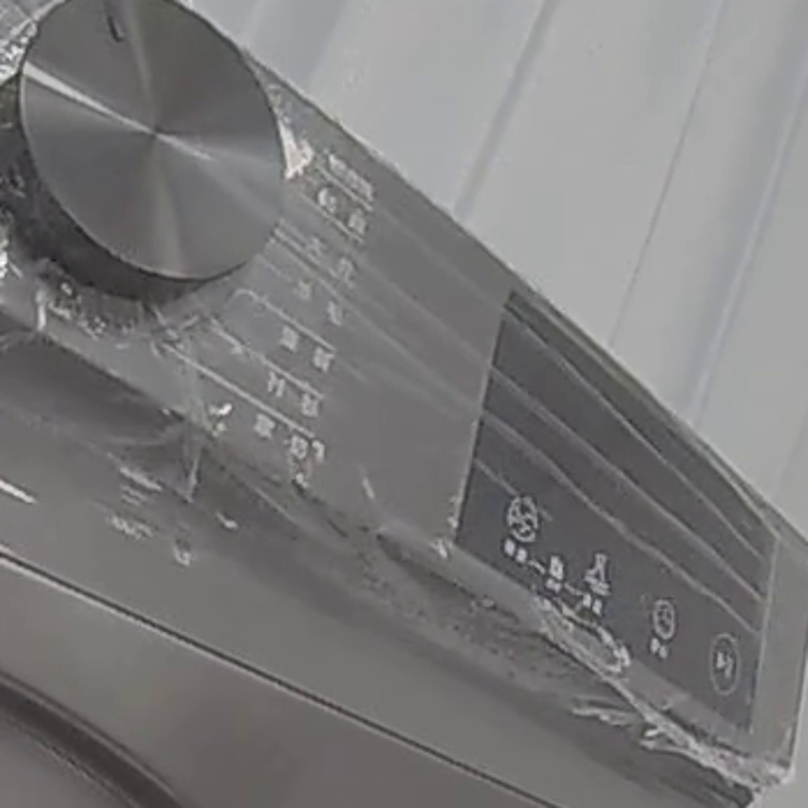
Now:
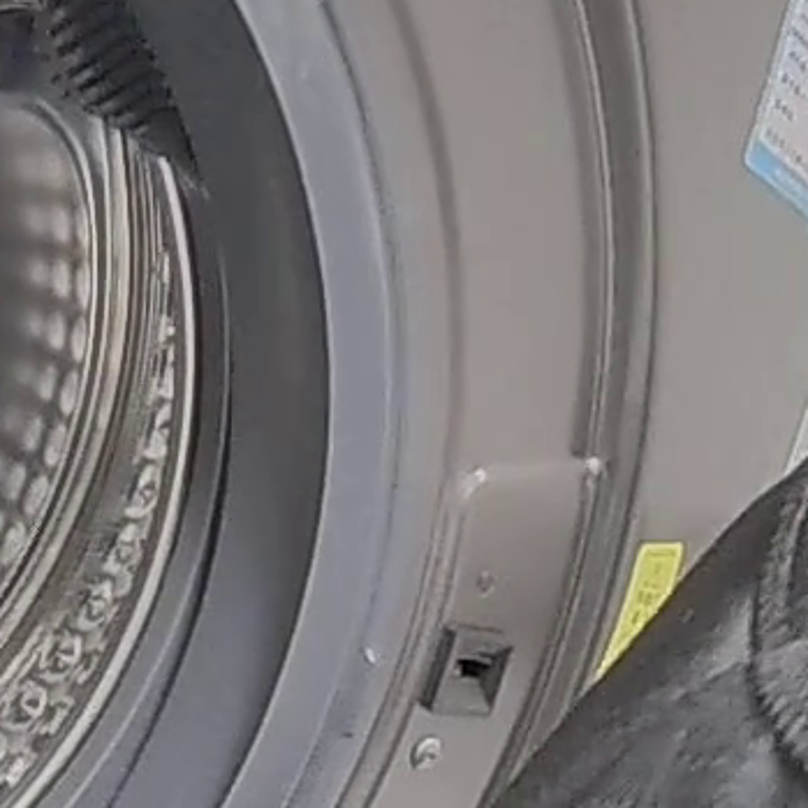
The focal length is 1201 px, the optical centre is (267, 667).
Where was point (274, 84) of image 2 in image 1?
out of view
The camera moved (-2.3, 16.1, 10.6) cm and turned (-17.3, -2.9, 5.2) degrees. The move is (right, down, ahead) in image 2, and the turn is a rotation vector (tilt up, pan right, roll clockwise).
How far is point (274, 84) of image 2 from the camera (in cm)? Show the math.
Same point in image 1: out of view, so can't triangulate
Depth by eye ≈ 19.4 cm
